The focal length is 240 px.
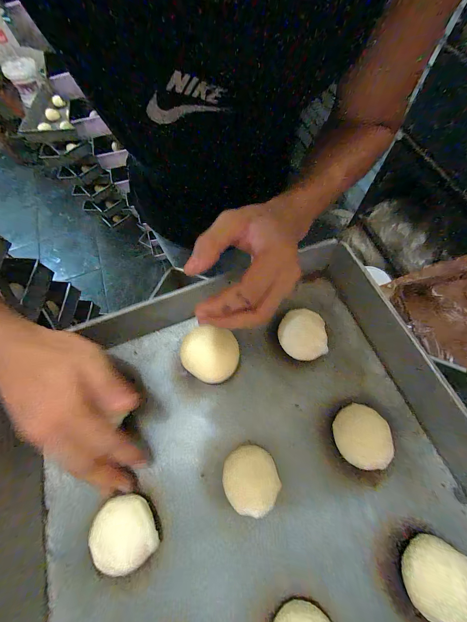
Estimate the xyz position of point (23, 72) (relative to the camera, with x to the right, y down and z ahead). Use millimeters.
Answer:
(-1508, -1721, 1711)

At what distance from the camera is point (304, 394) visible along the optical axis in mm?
274

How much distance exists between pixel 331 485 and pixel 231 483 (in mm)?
105

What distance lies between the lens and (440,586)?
0.626ft

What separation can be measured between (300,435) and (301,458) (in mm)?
22

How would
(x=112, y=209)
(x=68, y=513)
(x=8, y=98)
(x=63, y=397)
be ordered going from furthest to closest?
1. (x=8, y=98)
2. (x=112, y=209)
3. (x=68, y=513)
4. (x=63, y=397)

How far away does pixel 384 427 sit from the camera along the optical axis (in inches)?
9.52

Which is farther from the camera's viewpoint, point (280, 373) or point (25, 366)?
point (280, 373)

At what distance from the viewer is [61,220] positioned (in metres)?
1.95

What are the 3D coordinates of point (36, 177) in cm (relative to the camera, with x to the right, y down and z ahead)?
(-156.6, -106.7, 189.1)

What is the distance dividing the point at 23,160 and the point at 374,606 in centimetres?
278.6

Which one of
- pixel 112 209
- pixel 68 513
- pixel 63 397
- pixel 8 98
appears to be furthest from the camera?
pixel 8 98

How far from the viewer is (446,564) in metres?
0.20

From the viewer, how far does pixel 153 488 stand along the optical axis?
245 millimetres

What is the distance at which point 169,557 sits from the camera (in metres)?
0.22

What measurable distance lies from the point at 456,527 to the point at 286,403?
0.591 ft

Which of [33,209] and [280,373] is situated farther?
[33,209]

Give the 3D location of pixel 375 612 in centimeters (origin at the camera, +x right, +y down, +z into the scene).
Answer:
(12.3, 26.0, 20.5)

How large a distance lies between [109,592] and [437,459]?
1.101 ft

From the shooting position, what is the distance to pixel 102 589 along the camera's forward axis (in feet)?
0.70

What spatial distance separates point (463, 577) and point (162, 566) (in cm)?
25.2

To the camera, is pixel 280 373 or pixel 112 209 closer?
pixel 280 373

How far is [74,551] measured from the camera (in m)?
0.23
